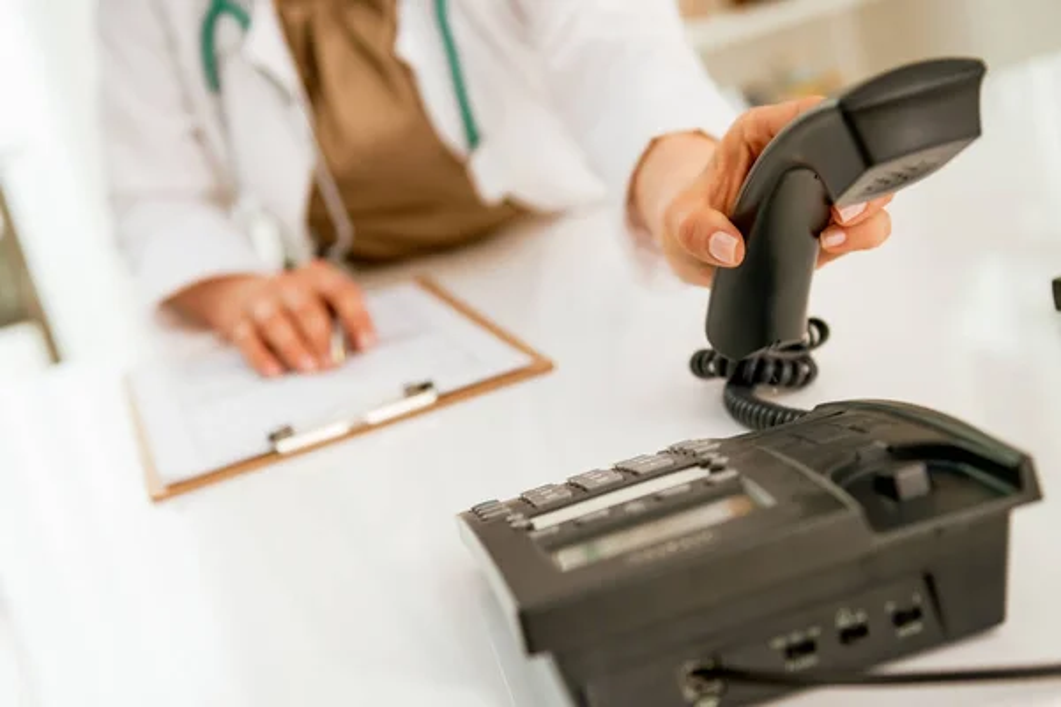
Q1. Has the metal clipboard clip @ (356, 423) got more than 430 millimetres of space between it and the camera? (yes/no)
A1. Yes.

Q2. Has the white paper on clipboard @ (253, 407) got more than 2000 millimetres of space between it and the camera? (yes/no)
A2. No.

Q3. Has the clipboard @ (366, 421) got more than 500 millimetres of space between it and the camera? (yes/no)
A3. Yes.

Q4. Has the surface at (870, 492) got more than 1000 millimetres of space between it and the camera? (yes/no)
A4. No.

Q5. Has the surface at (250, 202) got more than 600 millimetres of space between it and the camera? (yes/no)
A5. Yes.

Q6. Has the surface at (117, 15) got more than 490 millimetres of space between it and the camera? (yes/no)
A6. Yes.

